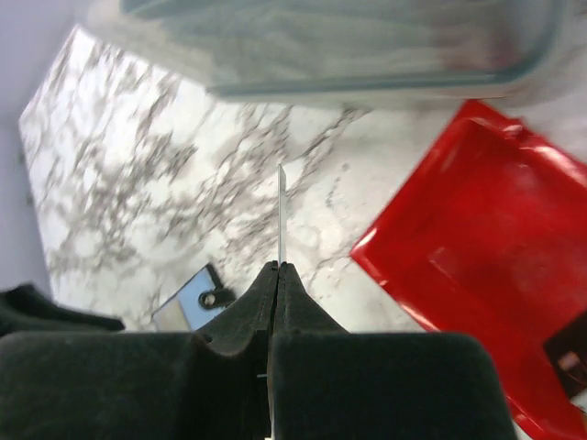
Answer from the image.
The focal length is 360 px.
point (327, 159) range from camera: 0.335 meters
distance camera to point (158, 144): 0.492 meters
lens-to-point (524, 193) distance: 0.244 meters
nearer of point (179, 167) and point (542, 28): point (542, 28)
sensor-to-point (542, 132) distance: 0.236 meters
